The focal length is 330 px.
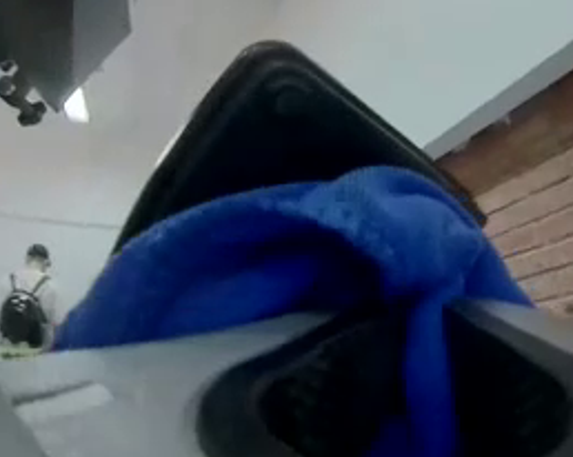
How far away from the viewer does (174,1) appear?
6.739 feet

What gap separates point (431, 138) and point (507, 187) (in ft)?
0.727

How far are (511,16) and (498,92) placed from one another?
0.540 ft

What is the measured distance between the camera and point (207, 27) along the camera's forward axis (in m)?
2.307

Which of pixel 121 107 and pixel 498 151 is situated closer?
pixel 498 151

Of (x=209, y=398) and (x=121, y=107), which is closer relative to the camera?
(x=209, y=398)

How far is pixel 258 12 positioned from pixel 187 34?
1.975 ft

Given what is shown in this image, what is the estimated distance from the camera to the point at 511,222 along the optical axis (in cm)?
66.9

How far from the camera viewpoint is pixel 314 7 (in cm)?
144.1

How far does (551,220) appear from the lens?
0.569m

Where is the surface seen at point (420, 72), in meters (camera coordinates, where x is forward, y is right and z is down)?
(0.738, 0.321, -0.391)

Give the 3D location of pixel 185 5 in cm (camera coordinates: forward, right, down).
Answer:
(209.7, -80.2, -143.9)

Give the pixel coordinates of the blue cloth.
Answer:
[312, 242]

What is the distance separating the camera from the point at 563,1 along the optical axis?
0.353 meters

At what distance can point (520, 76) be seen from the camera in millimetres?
472

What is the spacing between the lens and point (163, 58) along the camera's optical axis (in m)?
2.654

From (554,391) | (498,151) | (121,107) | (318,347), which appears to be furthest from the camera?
(121,107)

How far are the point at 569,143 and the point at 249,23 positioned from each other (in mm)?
2350
